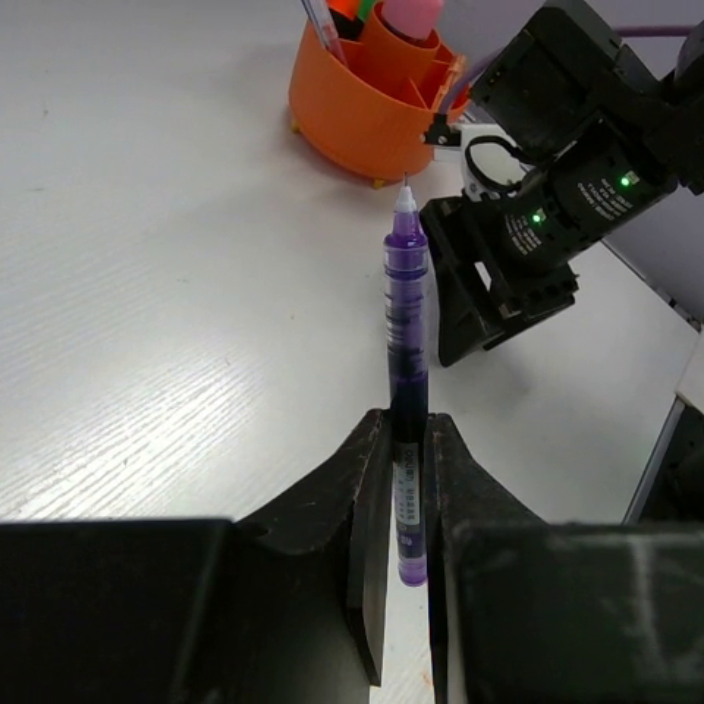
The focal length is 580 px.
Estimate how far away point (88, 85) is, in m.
0.43
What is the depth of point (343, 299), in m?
0.44
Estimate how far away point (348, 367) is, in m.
0.40
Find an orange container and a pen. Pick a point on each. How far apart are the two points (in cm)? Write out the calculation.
Orange container: at (364, 128), depth ≈ 46.4 cm
Pen: at (407, 242), depth ≈ 12.1 cm
Offset across the image ≈ 17.1 cm
Depth offset = 46.4 - 12.1 = 34.3 cm
Distance = sqrt(offset across the image^2 + depth offset^2) = sqrt(17.1^2 + 34.3^2) = 38.3 cm
